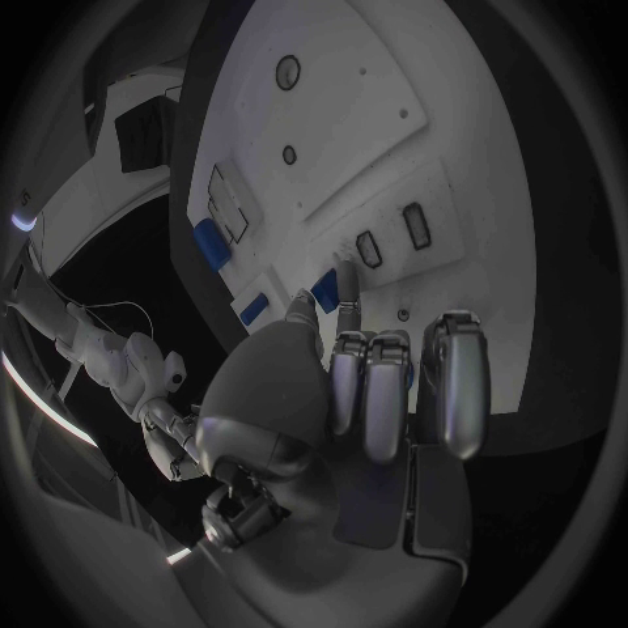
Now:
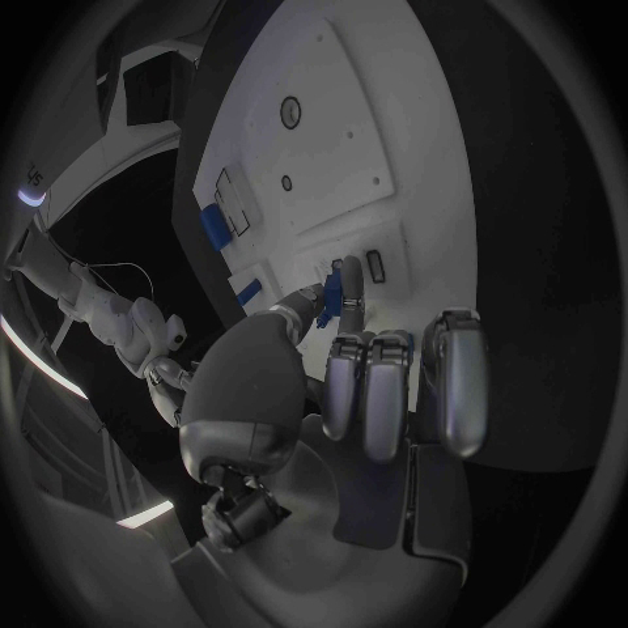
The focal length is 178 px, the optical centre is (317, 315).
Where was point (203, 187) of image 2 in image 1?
[196, 204]
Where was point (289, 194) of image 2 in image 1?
[293, 167]
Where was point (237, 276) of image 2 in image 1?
[240, 297]
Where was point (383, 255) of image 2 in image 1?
[426, 207]
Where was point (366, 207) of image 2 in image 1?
[394, 154]
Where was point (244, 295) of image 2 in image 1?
[247, 313]
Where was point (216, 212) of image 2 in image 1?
[211, 228]
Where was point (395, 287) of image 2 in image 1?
[446, 247]
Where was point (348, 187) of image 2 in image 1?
[369, 131]
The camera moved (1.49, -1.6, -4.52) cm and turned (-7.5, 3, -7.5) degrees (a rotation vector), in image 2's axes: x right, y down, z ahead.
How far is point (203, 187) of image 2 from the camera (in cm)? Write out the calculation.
Same point in image 1: (196, 204)
Lens distortion: too large to triangulate
Depth by eye ≈ 23.7 cm
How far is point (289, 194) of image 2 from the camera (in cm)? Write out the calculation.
Same point in image 1: (293, 167)
Lens distortion: too large to triangulate
Depth by eye ≈ 14.6 cm
